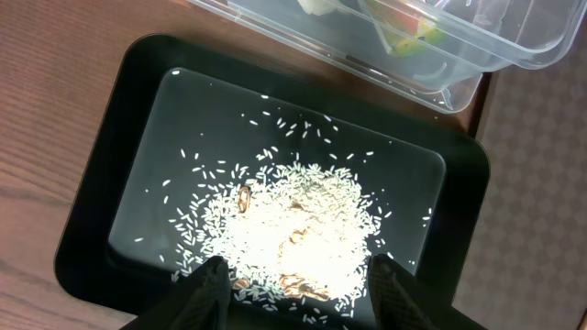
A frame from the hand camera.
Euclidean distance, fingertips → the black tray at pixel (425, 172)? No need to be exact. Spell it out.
Nineteen centimetres
